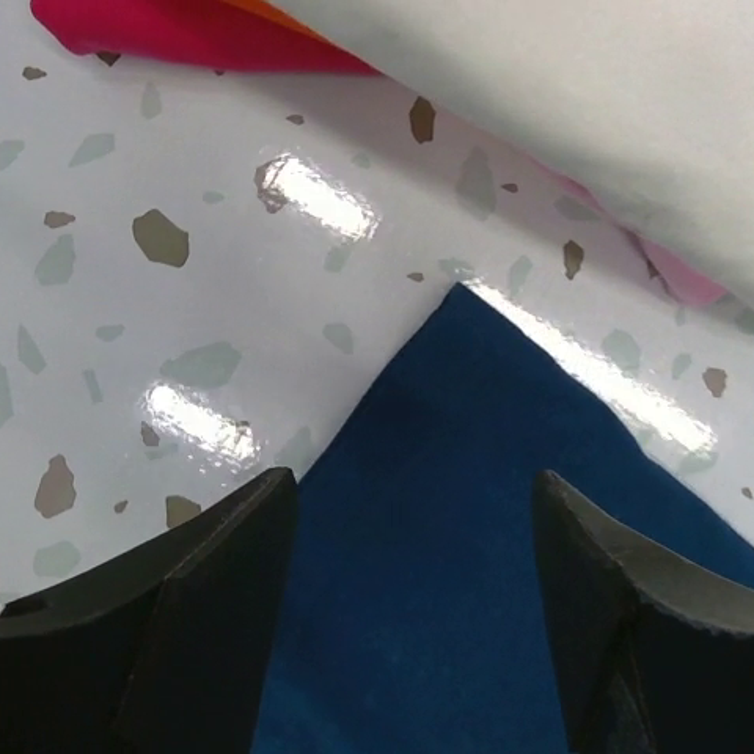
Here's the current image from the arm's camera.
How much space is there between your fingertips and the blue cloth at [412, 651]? about 0.095 meters
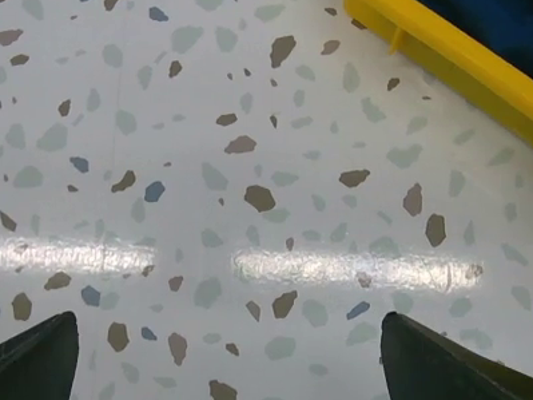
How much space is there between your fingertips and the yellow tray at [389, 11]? about 0.228 meters
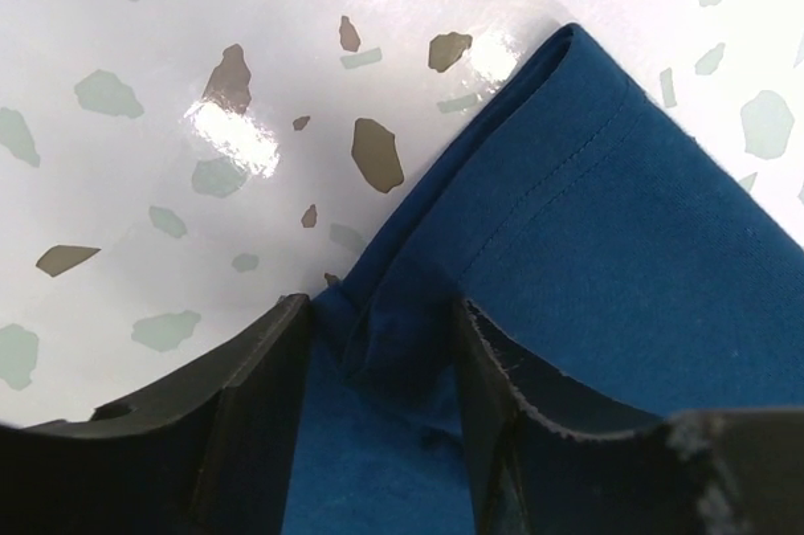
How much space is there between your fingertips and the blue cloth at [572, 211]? about 0.060 meters
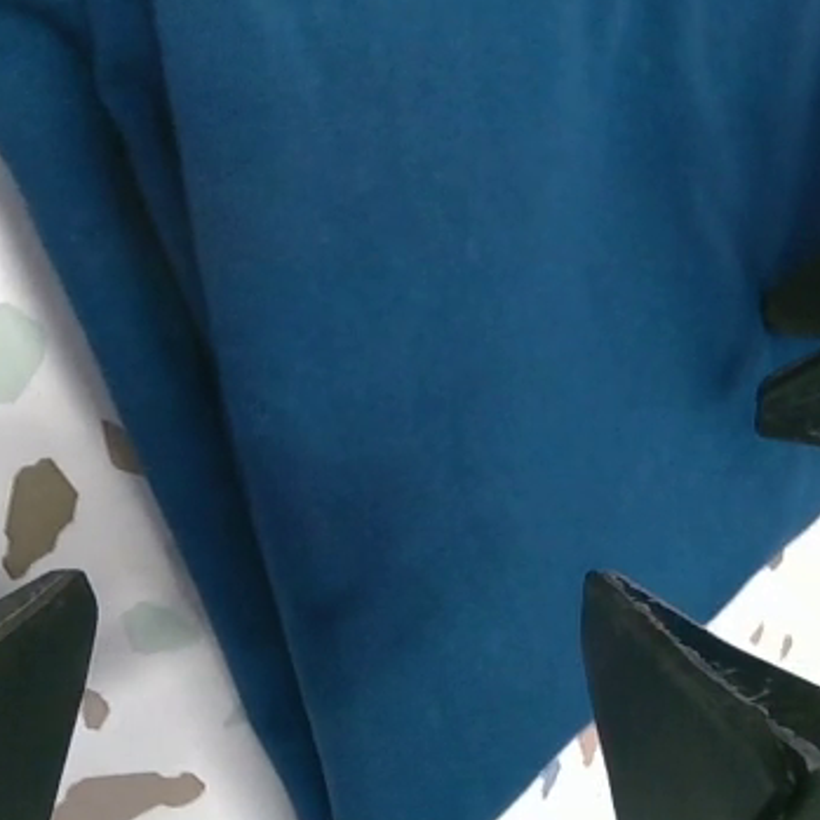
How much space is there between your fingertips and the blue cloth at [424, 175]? about 0.077 meters
